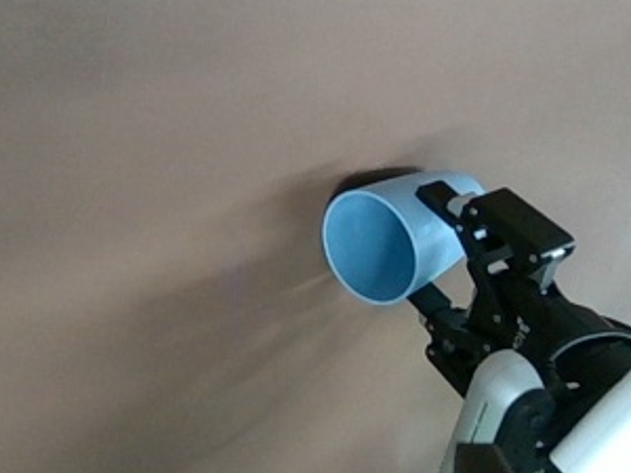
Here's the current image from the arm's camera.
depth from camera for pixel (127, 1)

37.1 cm from the camera.

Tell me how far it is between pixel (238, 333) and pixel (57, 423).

About 13.1 cm.

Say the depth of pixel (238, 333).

Roughly 54.4 cm.

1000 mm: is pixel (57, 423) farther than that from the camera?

No

